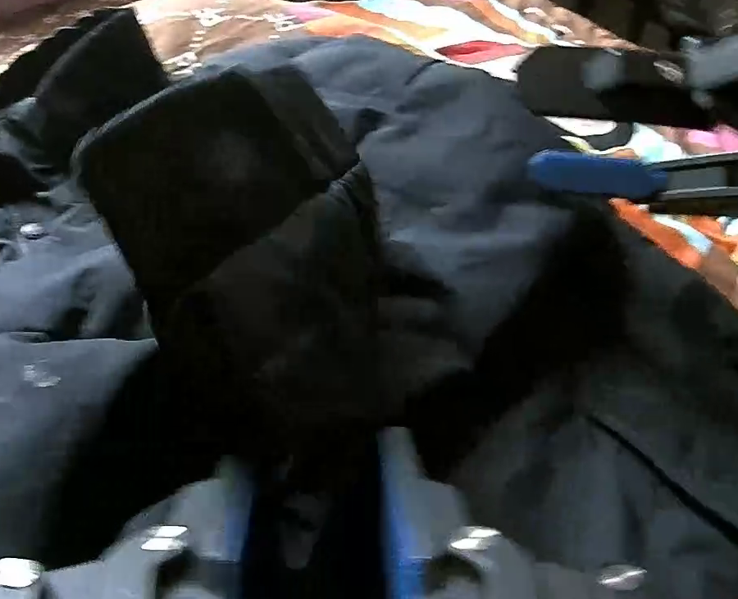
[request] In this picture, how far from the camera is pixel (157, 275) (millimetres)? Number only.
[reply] 94
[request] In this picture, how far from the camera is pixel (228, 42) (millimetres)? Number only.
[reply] 386
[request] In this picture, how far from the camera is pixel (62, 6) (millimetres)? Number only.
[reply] 666
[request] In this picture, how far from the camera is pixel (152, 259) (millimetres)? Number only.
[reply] 93
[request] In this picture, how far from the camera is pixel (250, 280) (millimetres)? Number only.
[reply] 97
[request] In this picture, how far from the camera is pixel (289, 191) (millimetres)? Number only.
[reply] 105
